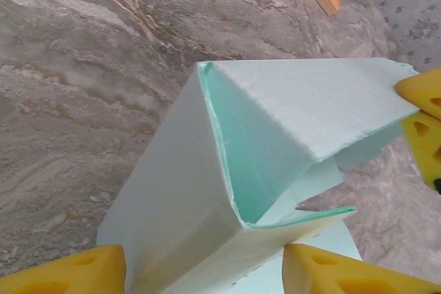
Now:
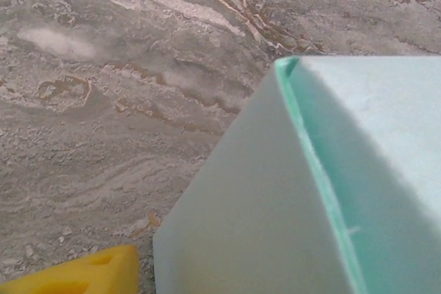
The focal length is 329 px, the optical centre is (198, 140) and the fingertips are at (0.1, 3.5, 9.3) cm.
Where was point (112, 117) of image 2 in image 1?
[18, 119]
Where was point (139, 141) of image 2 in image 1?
[48, 141]
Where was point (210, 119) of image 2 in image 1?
[114, 116]
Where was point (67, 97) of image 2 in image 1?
out of view
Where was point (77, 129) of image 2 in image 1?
out of view
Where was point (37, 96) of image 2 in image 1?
out of view
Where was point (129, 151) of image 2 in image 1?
[39, 151]
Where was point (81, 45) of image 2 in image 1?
out of view
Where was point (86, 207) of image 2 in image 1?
[0, 211]
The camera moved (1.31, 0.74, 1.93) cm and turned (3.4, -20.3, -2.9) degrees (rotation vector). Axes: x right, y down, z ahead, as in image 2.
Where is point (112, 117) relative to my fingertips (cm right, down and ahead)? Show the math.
Same point in image 1: (18, 119)
Lens distortion: small
Corrected for the turn = (18, 119) rotated by (-3.4, 20.3, 2.9) degrees = (150, 135)
Shift in x = 150 - 112 = 38 px
Pixels from centre = 150 - 198 = -48 px
Depth = (focal length · move right - pixels from centre · move ahead) / shift = (329 · 1.31 - (-48) · 1.93) / 38 = (430.99 - (-92.64)) / 38 = 523.63 / 38 = 13.8 cm
Right of the camera = (x - centre x) · depth / focal length = (112 - 198) · 13.8 / 329 = -3.6 cm
Down from the camera = (y - centre y) · depth / focal length = (117 - 140) · 13.8 / 329 = -1.0 cm
From the fingertips = (right, down, depth) - fingertips = (-3.6, -1.0, 13.8) - (0.1, 3.5, 9.3) = (-3.7, -4.5, 4.5) cm
Would the fingertips close on that exact spot? no
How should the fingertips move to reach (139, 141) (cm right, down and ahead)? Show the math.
Same point in image 1: (48, 141)
Lens distortion: small
Corrected for the turn = (48, 141) rotated by (-3.4, 20.3, 2.9) degrees = (173, 156)
Shift in x = 173 - 139 = 34 px
Pixels from centre = 173 - 198 = -25 px
Depth = (focal length · move right - pixels from centre · move ahead) / shift = (329 · 1.31 - (-25) · 1.93) / 34 = (430.99 - (-48.25)) / 34 = 479.24 / 34 = 14.1 cm
Right of the camera = (x - centre x) · depth / focal length = (139 - 198) · 14.1 / 329 = -2.5 cm
Down from the camera = (y - centre y) · depth / focal length = (141 - 140) · 14.1 / 329 = 0.0 cm
From the fingertips = (right, down, depth) - fingertips = (-2.5, 0.0, 14.1) - (0.1, 3.5, 9.3) = (-2.6, -3.5, 4.8) cm
Would the fingertips close on that exact spot? no
